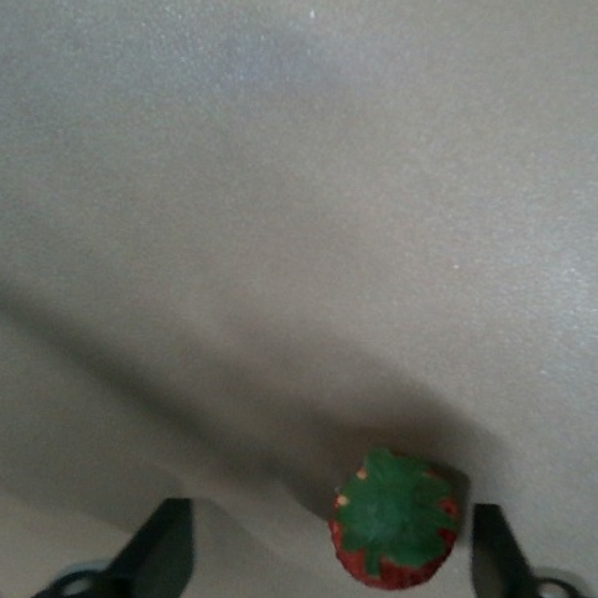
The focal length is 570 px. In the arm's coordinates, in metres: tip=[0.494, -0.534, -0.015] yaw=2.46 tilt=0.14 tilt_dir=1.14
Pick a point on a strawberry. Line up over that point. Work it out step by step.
Strawberry: at (395, 519)
Spot straight below the gripper: (332, 543)
Gap right in the image: about 0.017 m
Gap up in the image: about 0.022 m
Image right, in the arm's axes = (cos(yaw), sin(yaw)) = (cos(2.46), sin(2.46)) = (-0.777, 0.630)
Image up, in the arm's axes = (-sin(yaw), cos(yaw)) = (-0.630, -0.777)
Move = gap right * image right + gap up * image up = 0.017 * (-0.777, 0.630) + 0.022 * (-0.630, -0.777) = (-0.027, -0.006) m
Target = tip + move = (0.494, -0.534) + (-0.027, -0.006) = (0.467, -0.540) m
Distance to move = sqrt((-0.027)^2 + (-0.006)^2) = 0.028 m
Already lined up (within 0.02 m)? 0.028 >= 0.02, so no
